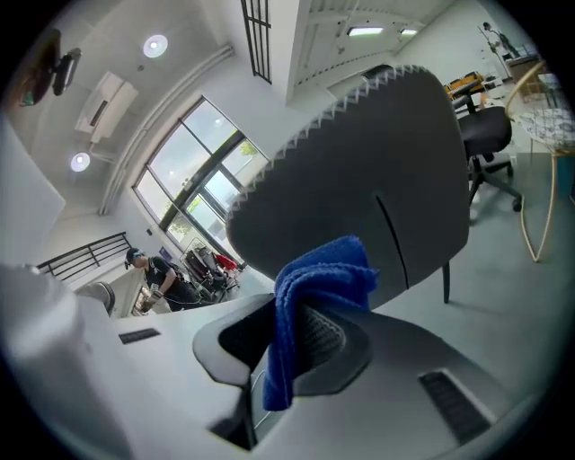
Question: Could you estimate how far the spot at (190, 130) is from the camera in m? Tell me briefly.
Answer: 2.59m, roughly.

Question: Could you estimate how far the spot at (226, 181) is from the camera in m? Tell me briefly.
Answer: 3.06m, roughly.

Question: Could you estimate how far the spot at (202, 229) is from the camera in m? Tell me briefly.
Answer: 3.25m, roughly.

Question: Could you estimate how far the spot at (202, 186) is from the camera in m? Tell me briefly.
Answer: 3.01m, roughly.

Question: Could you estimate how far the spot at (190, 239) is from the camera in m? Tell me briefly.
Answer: 3.26m, roughly.

